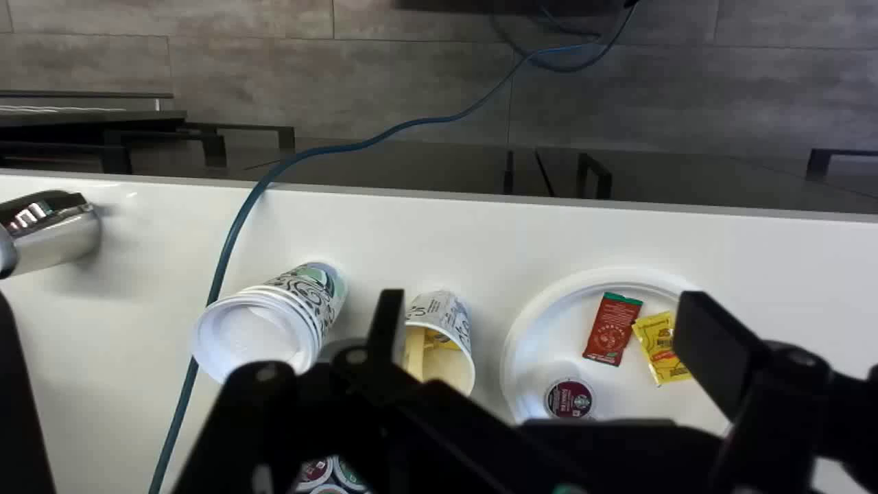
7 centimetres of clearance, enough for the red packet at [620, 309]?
yes
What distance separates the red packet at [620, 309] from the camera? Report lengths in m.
0.478 metres
